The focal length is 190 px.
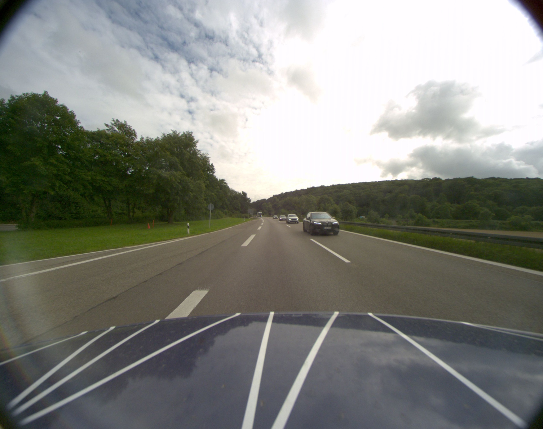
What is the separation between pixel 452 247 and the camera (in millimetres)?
7094

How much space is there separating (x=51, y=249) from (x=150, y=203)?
71.8 ft

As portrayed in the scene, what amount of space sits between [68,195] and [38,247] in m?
40.6

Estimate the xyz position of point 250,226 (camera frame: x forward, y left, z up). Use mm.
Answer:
(27568, 3210, -1461)

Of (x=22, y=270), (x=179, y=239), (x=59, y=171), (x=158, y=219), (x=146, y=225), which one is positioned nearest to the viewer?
(x=22, y=270)

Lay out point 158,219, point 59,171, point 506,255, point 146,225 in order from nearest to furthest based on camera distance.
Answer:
1. point 506,255
2. point 59,171
3. point 146,225
4. point 158,219

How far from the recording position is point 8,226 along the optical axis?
28.2 m

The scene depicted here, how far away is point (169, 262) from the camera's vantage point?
710 centimetres

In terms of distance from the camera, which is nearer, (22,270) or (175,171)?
(22,270)

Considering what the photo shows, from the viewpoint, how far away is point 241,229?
74.2 feet

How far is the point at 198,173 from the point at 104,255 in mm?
24349

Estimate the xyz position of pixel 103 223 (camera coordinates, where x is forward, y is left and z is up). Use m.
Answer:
(27.01, 23.96, -0.98)

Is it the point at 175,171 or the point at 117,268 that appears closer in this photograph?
the point at 117,268

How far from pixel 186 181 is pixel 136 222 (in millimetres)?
12466

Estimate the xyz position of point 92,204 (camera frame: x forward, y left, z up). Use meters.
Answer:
(42.76, 40.35, 2.68)

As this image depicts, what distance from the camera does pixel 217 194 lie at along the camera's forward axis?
1909 inches

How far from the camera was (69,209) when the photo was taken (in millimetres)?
37488

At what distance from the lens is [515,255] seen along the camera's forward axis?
5.53 metres

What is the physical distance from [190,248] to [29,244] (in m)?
10.8

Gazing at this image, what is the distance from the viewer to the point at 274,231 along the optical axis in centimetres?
1864

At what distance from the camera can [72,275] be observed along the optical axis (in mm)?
5771

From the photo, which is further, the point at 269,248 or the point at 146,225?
the point at 146,225

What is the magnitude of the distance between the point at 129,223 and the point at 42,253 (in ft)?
79.6
